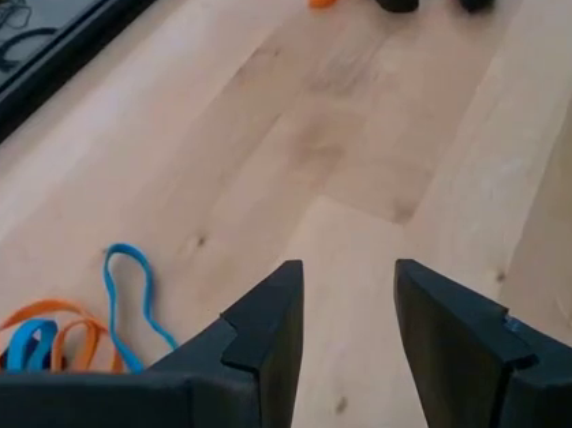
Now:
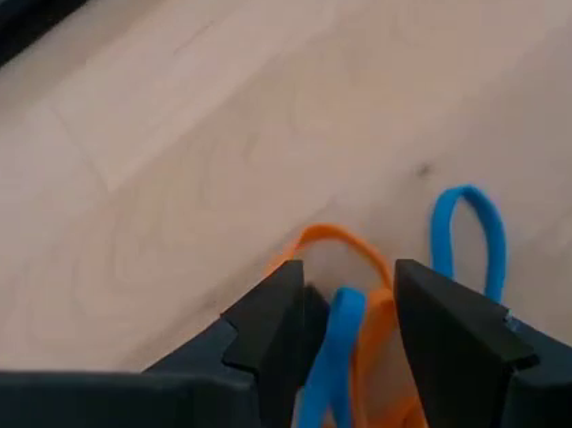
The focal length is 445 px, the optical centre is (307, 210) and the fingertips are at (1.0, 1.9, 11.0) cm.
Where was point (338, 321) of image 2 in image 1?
[29, 356]
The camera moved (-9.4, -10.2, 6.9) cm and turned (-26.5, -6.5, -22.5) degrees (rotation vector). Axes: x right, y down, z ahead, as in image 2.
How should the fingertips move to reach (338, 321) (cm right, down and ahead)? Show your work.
Same point in image 1: (29, 356)
Lens distortion: small
Without the rotation = (29, 356) rotated by (26.5, 6.5, 22.5) degrees = (99, 46)
Parallax in y = 46 − 321 = -275 px
Pixels from centre = 46 − 210 = -164 px
Depth = (focal length × move down − pixels from centre × move ahead) ÷ parallax = (445 × (-10.2) − (-164) × 6.9) ÷ (-275) = (-4539 − (-1131.6)) ÷ (-275) = -3407.4 ÷ (-275) = 12.4 cm
Right of the camera = (x − centre x) × depth ÷ focal length = (338 − 307) × 12.4 ÷ 445 = 0.9 cm
Down from the camera = (y − centre y) × depth ÷ focal length = (321 − 210) × 12.4 ÷ 445 = 3.1 cm
From the fingertips = (right, down, depth) − fingertips = (0.9, 3.1, 12.4) − (1.0, 1.9, 11.0) = (-0.1, 1.2, 1.4) cm
If I closed now, would that point be between the fingertips? maybe
